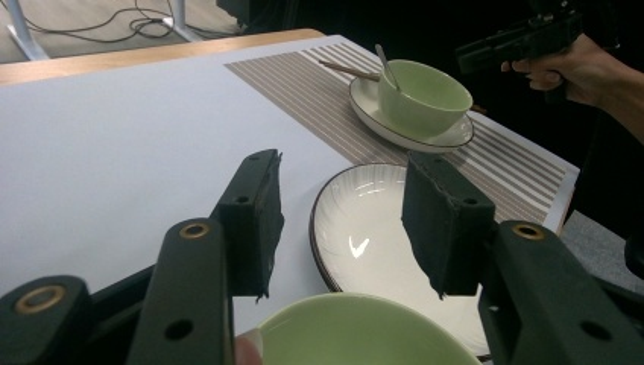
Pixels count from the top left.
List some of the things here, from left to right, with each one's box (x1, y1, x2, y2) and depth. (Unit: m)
- striped placemat: [226, 43, 579, 230]; 0.455 m
- white plate: [310, 164, 489, 356]; 0.281 m
- white plate: [349, 78, 474, 154]; 0.472 m

